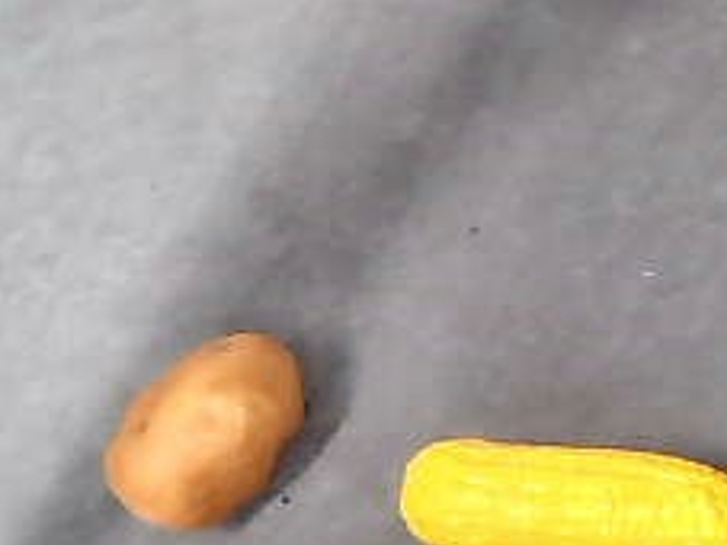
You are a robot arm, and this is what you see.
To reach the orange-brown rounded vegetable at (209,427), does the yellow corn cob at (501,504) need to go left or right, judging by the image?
left
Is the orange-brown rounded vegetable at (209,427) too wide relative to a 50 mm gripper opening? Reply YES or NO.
YES
